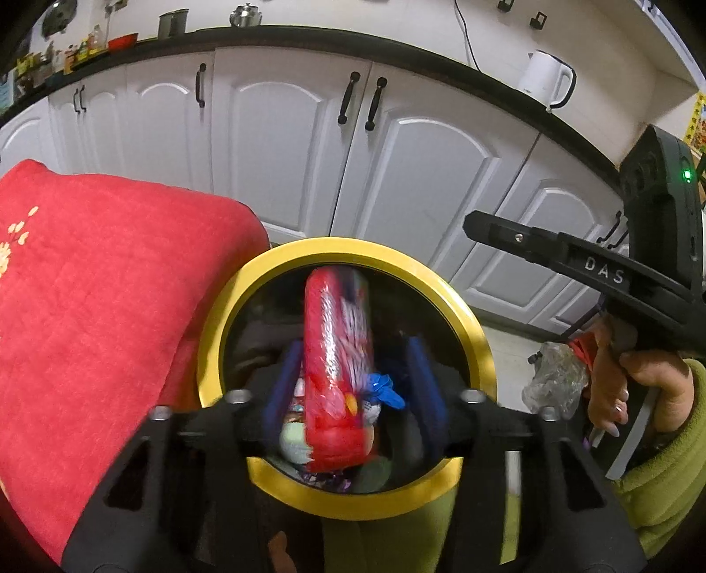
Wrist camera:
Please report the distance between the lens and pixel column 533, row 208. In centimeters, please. roughly 56.5cm
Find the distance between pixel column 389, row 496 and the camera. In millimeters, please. roughly 146mm
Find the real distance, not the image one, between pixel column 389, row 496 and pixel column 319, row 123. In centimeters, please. roughly 65.5cm
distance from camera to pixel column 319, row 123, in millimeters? roughly 543mm
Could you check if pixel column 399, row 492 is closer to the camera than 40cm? yes
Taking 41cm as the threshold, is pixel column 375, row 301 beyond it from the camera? no
